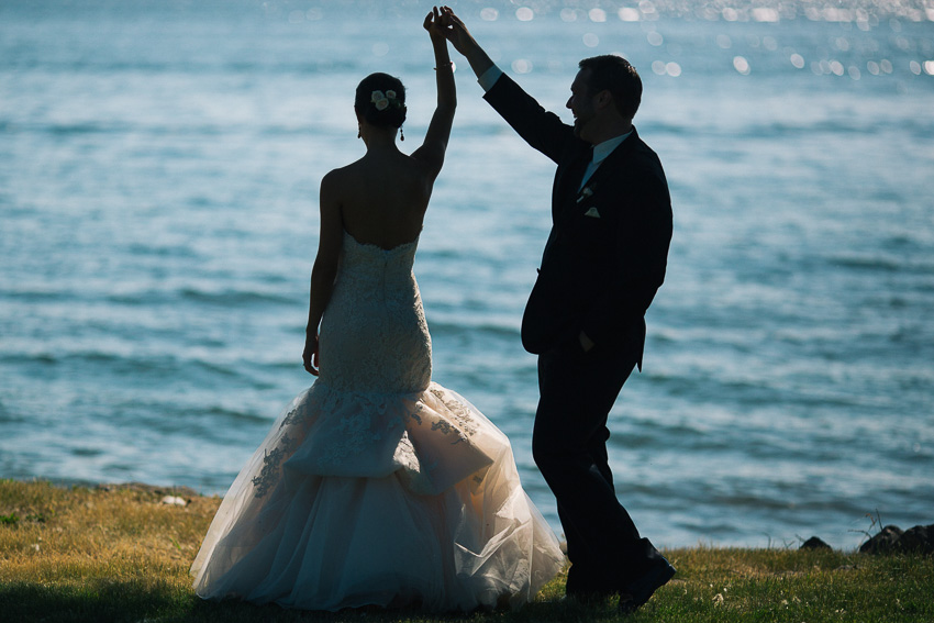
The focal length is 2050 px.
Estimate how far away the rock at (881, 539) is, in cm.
1312.5
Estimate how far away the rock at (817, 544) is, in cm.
1417.2
